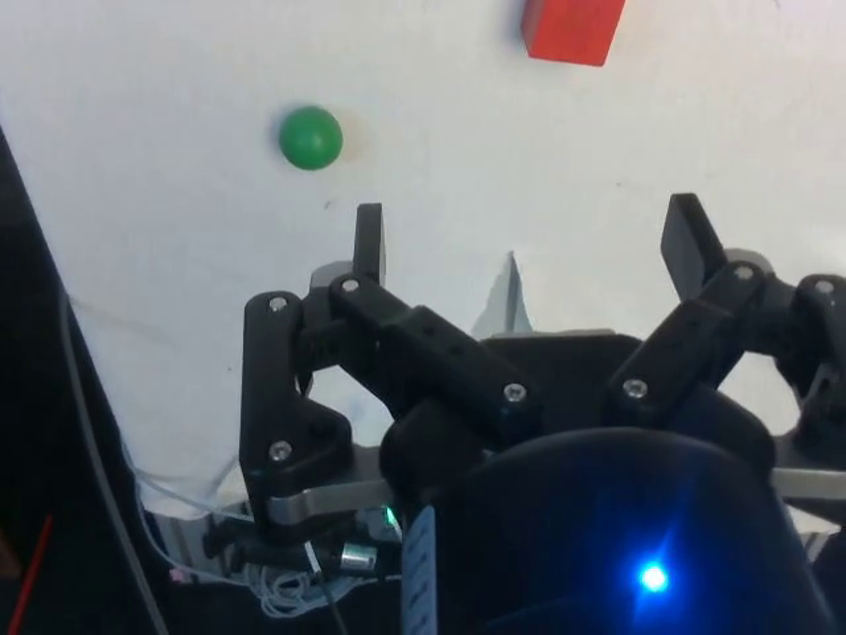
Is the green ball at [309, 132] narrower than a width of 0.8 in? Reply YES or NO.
NO.
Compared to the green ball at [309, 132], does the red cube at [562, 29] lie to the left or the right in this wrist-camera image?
right
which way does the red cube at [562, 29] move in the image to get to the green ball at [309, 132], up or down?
down
